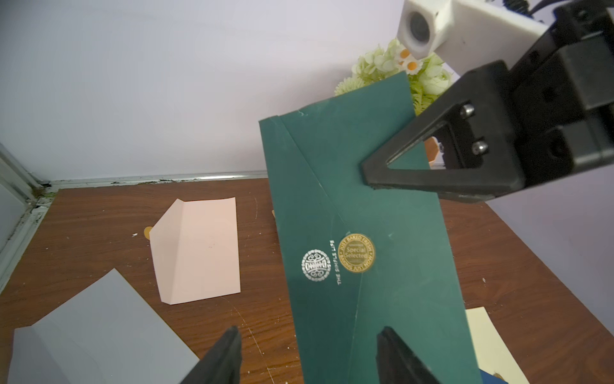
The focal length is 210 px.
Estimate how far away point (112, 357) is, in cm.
29.9
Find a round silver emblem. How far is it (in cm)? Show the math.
Location: (316, 265)
Endpoints: (301, 265), (331, 265)
Size in the image = 331 - 301 = 30 px
Physical size: about 2.1 cm
Depth = focal length * physical size / size in the image = 210 * 2.1 / 30 = 14.7 cm
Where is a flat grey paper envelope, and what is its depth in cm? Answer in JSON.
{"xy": [93, 332], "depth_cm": 31.2}
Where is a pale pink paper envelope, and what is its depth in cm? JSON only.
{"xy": [199, 249], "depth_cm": 41.4}
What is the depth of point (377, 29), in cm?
41.1
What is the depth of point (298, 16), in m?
0.368
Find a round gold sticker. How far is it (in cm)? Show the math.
Location: (356, 253)
Endpoints: (338, 253), (375, 253)
Size in the image = 375 - 338 = 37 px
Physical size: about 2.6 cm
Depth = focal length * physical size / size in the image = 210 * 2.6 / 37 = 14.8 cm
